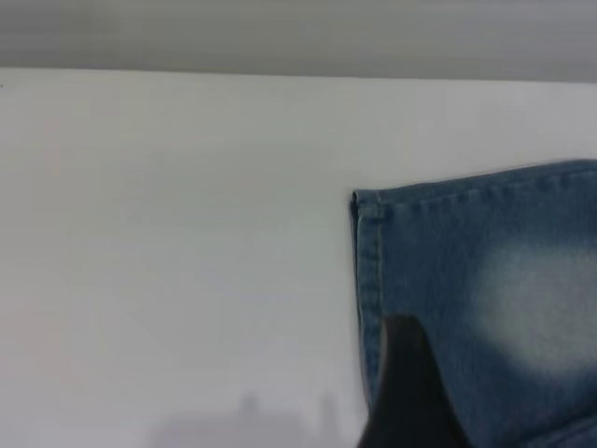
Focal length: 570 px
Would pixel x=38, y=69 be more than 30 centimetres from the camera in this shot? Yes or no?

yes

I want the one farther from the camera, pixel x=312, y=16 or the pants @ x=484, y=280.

pixel x=312, y=16

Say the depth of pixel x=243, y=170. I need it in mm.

about 445 millimetres

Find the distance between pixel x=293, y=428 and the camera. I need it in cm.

about 36.9 centimetres

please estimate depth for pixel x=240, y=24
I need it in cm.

about 49.7 centimetres

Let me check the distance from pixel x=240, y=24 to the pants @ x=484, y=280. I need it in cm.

about 29.5 centimetres

